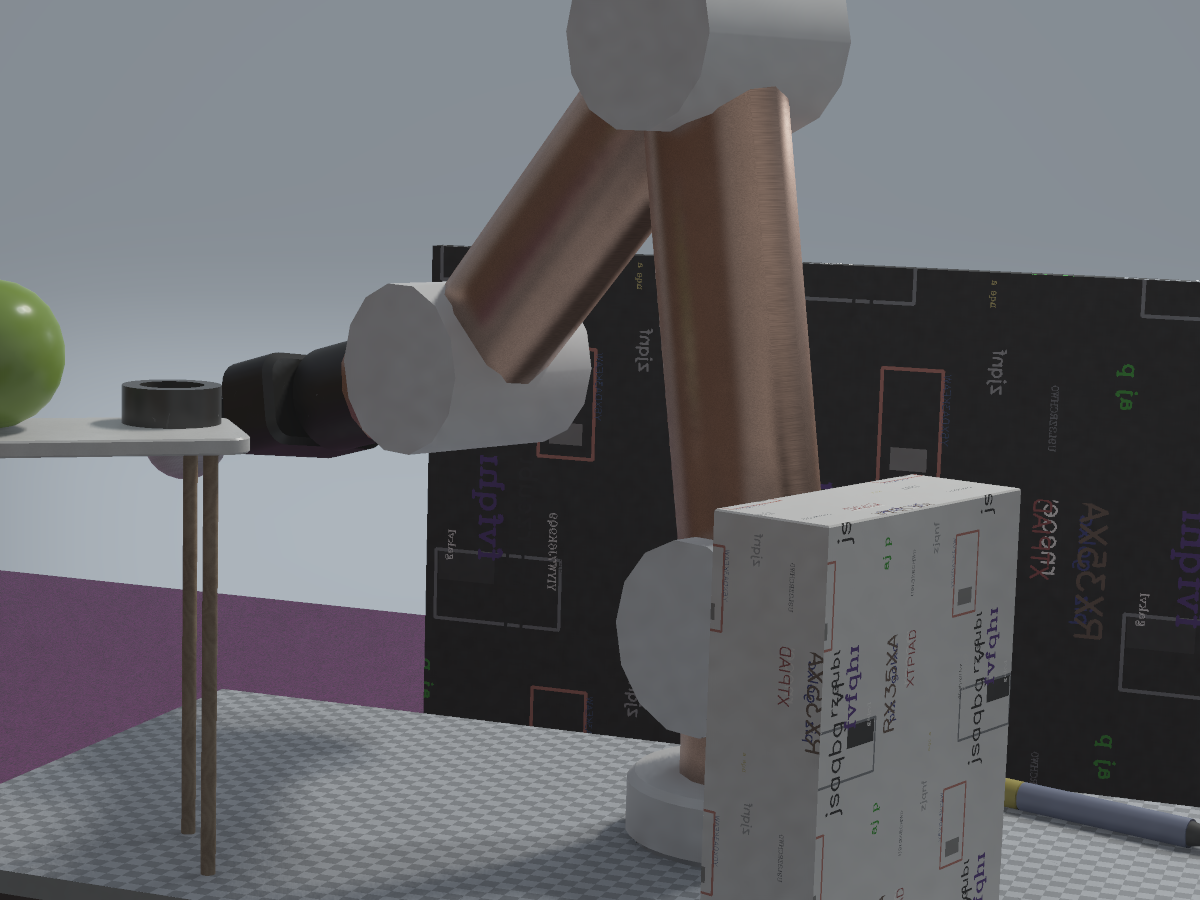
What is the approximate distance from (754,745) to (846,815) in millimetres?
49

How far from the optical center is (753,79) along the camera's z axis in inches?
46.13

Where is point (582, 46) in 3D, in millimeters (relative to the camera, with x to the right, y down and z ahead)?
(-9, -207, 1200)

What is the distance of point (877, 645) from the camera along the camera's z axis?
0.999 m

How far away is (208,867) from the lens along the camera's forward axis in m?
1.142

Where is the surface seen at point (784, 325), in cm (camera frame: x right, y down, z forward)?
(9.3, -6.3, 118.5)

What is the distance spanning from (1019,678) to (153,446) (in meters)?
0.802

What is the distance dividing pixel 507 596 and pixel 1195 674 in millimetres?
524

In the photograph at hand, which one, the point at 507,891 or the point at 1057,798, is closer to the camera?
the point at 507,891

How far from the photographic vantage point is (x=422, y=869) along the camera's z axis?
1.162 m

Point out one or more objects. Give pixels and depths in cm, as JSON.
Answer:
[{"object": "marker", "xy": [1102, 813], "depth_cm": 125.8}]

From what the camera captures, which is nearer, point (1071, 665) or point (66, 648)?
point (1071, 665)

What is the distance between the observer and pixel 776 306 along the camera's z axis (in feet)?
3.878

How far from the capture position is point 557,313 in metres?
1.313

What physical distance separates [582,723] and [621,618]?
618mm

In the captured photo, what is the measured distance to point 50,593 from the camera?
6432 millimetres

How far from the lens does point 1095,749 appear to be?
168.0 cm

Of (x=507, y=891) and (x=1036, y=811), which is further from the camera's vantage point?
(x=1036, y=811)
